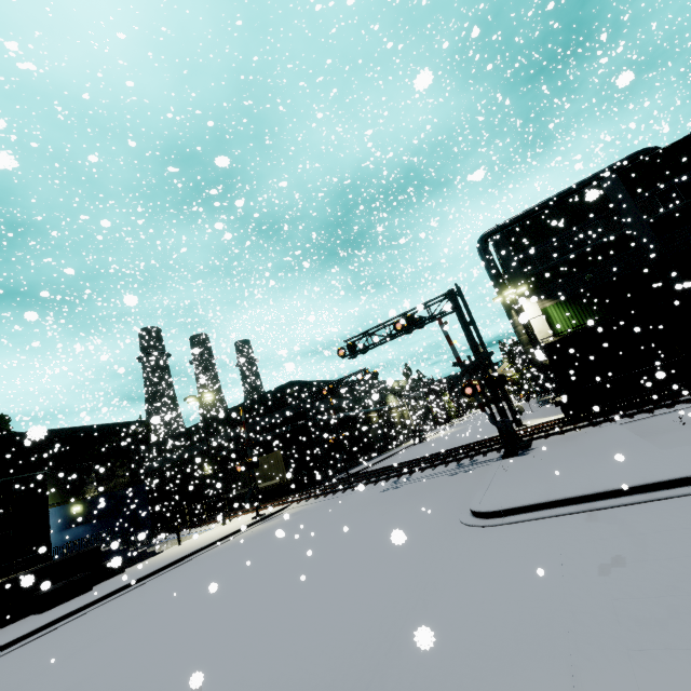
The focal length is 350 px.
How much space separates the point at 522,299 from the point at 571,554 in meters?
4.96

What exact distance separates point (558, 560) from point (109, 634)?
12515 mm

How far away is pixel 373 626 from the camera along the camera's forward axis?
20.1 feet

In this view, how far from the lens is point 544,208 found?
27.7m

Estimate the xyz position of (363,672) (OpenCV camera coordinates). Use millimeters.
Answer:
(258, 4734, 5008)

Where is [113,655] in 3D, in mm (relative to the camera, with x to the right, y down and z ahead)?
(-5734, 7686, 8555)

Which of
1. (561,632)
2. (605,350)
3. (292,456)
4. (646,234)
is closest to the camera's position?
(561,632)

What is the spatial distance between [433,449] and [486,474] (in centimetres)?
1990

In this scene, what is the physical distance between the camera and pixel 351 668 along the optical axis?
516 centimetres

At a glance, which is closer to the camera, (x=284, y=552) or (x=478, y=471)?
(x=284, y=552)

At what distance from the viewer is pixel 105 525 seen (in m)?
28.0

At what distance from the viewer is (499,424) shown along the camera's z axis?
53.6ft

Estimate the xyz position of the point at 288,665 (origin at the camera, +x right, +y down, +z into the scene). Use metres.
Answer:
(-0.95, 5.35, 5.77)

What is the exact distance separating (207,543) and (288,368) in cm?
1816

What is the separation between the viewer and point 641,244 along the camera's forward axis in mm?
23609

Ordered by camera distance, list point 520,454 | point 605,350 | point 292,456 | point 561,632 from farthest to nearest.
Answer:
point 292,456, point 605,350, point 520,454, point 561,632

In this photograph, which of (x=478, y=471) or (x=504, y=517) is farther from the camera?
(x=478, y=471)

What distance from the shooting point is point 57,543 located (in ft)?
82.6

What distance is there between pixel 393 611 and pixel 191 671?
13.3 feet

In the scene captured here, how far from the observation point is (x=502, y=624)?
16.6 ft

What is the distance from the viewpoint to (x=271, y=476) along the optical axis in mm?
32094

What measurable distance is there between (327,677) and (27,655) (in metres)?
12.1

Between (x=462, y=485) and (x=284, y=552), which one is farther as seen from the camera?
(x=462, y=485)
